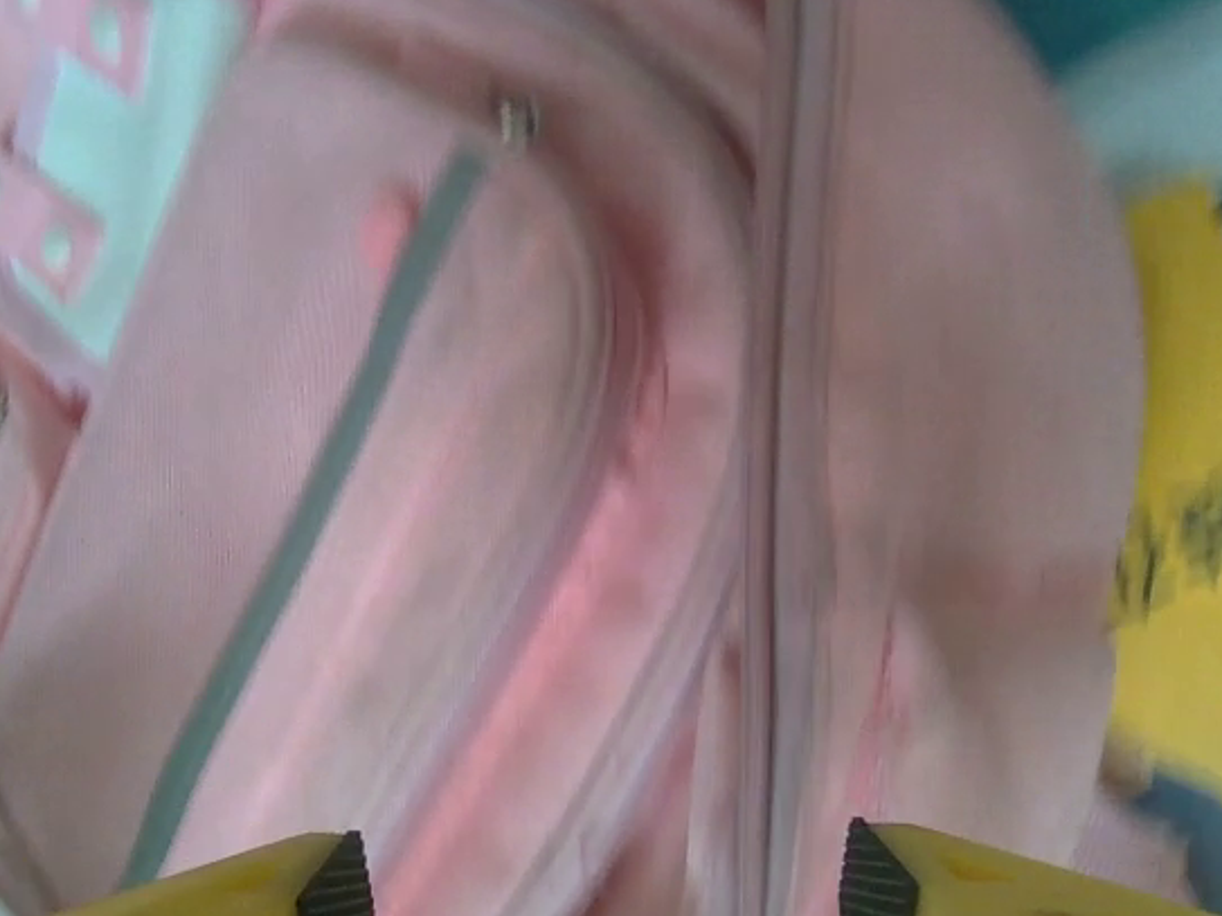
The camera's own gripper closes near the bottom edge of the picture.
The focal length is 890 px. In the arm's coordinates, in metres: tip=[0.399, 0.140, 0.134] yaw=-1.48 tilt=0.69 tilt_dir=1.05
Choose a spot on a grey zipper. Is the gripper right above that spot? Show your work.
Grey zipper: pixel (318, 516)
Going straight down, the gripper lands at: (774, 757)
Gap right in the picture ≈ -0.104 m
Gap up in the picture ≈ 0.034 m
Picture right, in the arm's axes = (cos(yaw), sin(yaw)) = (cos(-1.48), sin(-1.48)) = (0.091, -0.996)
Picture up, in the arm's axes = (-sin(yaw), cos(yaw)) = (0.996, 0.091)
Move = gap right * picture right + gap up * picture up = -0.104 * (0.091, -0.996) + 0.034 * (0.996, 0.091) = (0.024, 0.107) m
Target = tip + move = (0.399, 0.140) + (0.024, 0.107) = (0.423, 0.247) m
Length of the move = sqrt(0.024^2 + 0.107^2) = 0.110 m
Lined up (within 0.02 m)? 0.110 >= 0.02, so no
